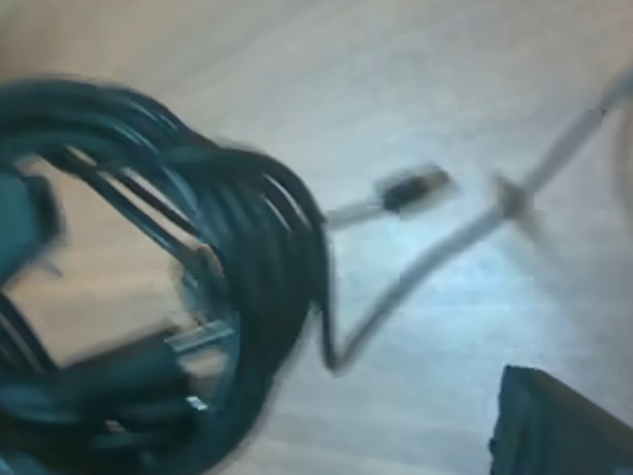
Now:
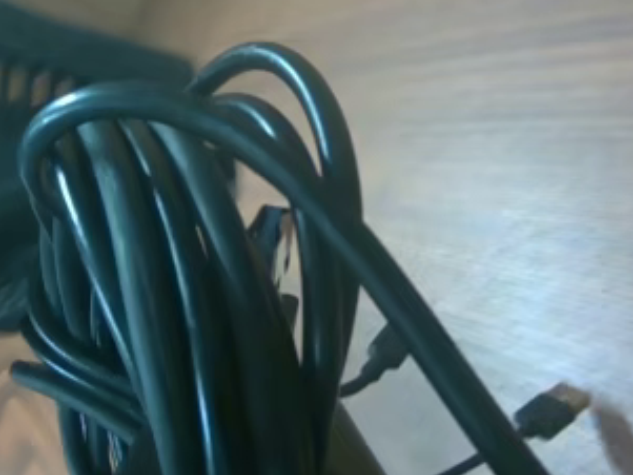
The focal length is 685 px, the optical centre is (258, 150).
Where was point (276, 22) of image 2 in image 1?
[101, 64]
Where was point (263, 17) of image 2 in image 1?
[88, 64]
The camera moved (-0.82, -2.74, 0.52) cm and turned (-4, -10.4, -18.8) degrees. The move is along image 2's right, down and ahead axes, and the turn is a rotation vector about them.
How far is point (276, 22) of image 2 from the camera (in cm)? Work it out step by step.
In image 1: (101, 64)
Lens distortion: small
With the camera's turn undone = (101, 64) rotated by (4, 10.4, 18.8) degrees = (268, -8)
Parallax in y = -8 - 22 = -30 px
Pixels from centre = -8 - 150 = -158 px
Depth = (focal length * move down - pixels from centre * move ahead) / parallax = (685 * (-2.74) - (-158) * 0.52) / (-30) = (-1876.9 - (-82.16)) / (-30) = -1794.74 / (-30) = 59.8 cm
